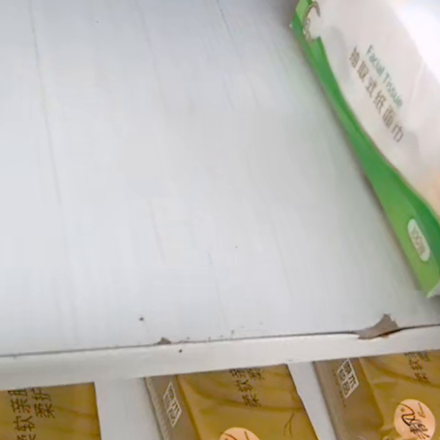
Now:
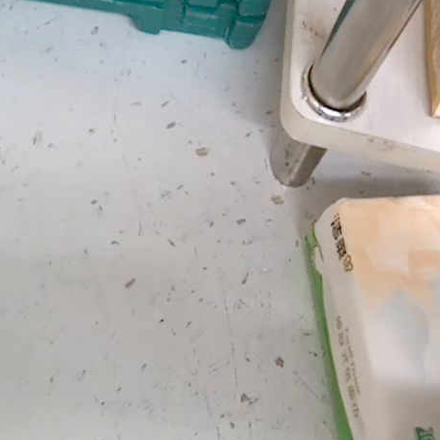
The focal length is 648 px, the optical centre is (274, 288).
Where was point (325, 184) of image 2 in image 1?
out of view
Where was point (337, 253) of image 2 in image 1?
out of view
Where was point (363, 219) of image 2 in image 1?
out of view
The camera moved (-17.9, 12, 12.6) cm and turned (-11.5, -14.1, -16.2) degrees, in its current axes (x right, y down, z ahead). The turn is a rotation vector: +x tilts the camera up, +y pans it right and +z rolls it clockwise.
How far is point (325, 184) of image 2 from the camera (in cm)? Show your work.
Match in image 1: out of view, so can't triangulate
Estimated depth ≈ 34.7 cm
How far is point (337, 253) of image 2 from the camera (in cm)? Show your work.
Match in image 1: out of view, so can't triangulate
Estimated depth ≈ 29.6 cm
